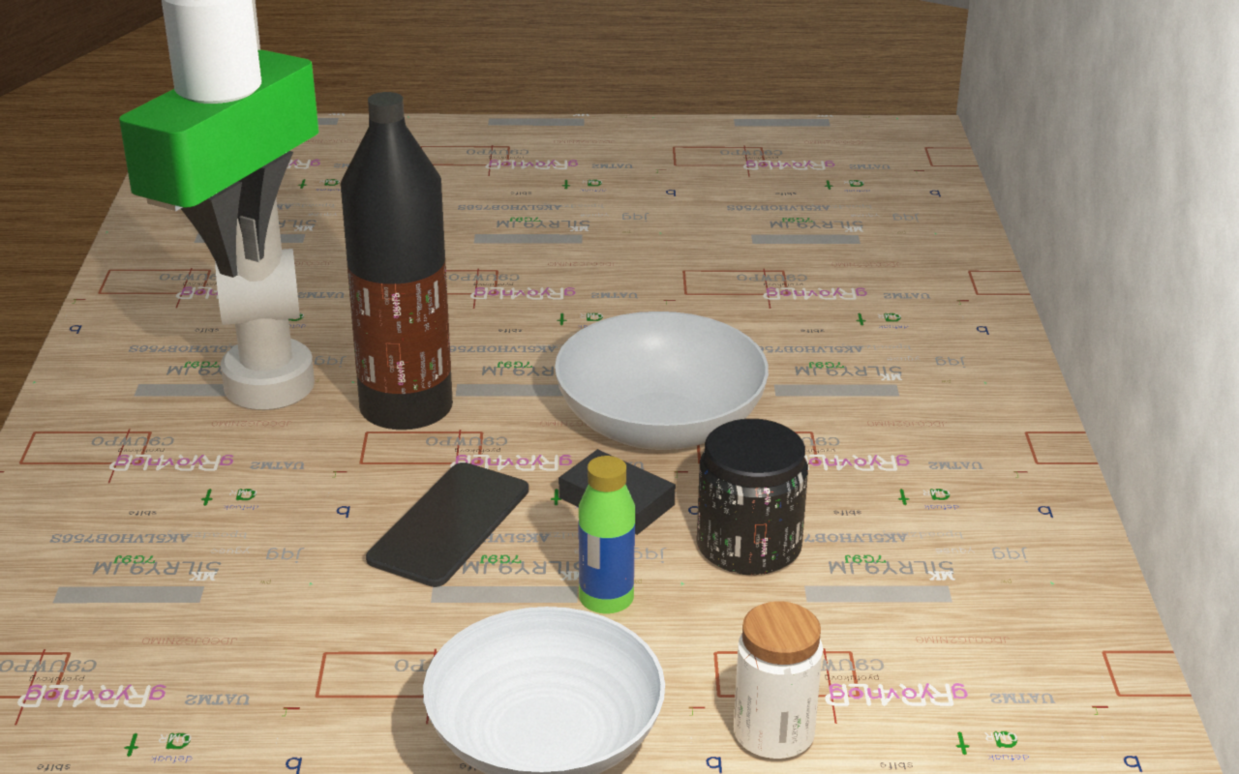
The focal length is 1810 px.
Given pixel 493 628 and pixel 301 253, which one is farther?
pixel 301 253

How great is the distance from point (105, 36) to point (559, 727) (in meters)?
3.726

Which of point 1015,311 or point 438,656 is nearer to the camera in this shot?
point 438,656

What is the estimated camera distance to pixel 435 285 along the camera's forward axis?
160.6 centimetres

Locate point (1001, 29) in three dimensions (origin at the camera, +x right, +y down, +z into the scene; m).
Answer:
(0.428, -0.401, 2.022)

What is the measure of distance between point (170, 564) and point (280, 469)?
0.153 meters

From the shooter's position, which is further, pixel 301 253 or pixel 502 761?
pixel 301 253

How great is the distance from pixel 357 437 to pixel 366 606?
24.2 centimetres

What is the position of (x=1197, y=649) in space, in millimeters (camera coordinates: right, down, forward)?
(436, 198, 1361)

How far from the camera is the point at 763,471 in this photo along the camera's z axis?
1.438m

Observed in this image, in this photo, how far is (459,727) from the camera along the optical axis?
4.330ft

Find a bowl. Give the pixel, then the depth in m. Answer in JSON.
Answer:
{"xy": [544, 692], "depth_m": 1.366}

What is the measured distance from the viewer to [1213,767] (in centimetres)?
131.1

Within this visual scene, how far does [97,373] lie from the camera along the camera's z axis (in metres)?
1.745

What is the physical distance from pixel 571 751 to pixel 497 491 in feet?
1.051

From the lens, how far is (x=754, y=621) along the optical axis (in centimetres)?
128.0

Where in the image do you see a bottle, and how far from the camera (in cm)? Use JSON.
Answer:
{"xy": [606, 538], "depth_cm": 140.9}

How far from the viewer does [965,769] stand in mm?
1308

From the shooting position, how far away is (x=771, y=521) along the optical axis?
145.8 cm
